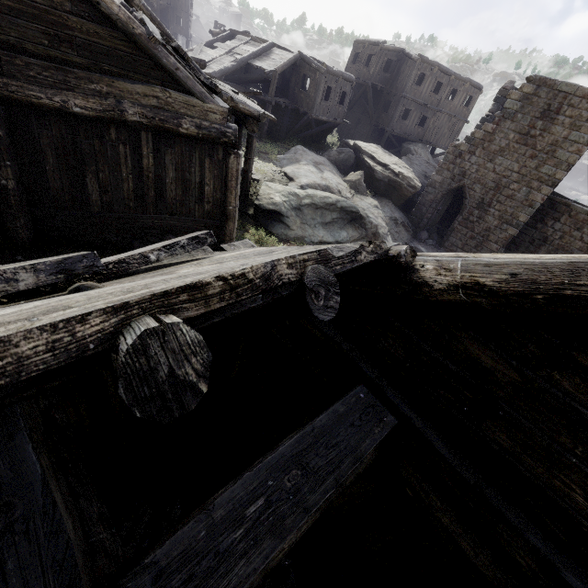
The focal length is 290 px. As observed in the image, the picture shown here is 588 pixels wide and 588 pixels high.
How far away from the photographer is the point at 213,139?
7.25 metres

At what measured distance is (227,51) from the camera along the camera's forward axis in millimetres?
21156

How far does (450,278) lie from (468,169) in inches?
785

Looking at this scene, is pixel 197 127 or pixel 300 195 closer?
pixel 197 127

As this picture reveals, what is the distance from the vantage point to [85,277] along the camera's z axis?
2.04m

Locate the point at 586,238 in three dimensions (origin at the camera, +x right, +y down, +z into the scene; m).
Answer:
(16.03, -3.05, 16.11)

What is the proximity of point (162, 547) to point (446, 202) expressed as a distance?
75.3 feet

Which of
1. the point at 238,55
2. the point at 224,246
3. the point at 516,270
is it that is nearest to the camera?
the point at 516,270

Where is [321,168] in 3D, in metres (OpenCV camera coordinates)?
(1.66, -7.70, 18.05)

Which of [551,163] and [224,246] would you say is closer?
[224,246]

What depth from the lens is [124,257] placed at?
2287 mm

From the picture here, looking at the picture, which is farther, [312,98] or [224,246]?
[312,98]

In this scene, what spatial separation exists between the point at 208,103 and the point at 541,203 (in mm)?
18035

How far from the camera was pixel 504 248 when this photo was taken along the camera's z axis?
59.1 ft

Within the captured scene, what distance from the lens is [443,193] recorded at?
18969mm

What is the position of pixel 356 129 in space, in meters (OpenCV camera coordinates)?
(6.66, -17.45, 31.11)

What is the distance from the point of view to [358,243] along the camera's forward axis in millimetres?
1865

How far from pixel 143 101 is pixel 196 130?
1.15 metres

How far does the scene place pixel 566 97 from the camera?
1438 cm

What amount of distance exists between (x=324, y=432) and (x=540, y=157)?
2038 cm

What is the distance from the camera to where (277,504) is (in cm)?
161

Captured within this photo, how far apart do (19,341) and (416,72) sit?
33.4 meters

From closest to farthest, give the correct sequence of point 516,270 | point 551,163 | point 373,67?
point 516,270, point 551,163, point 373,67
